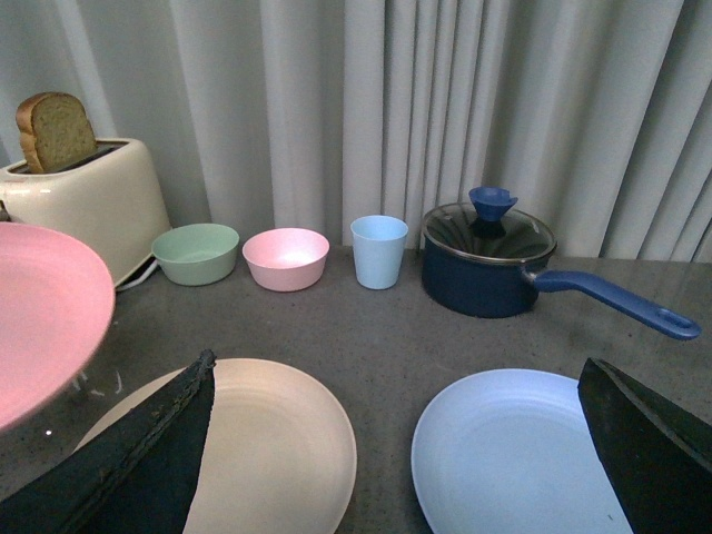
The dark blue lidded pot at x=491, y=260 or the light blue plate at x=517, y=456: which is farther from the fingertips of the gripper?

dark blue lidded pot

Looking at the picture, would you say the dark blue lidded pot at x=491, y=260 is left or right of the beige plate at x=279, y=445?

right

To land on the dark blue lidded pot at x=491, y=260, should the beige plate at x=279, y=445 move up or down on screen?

up

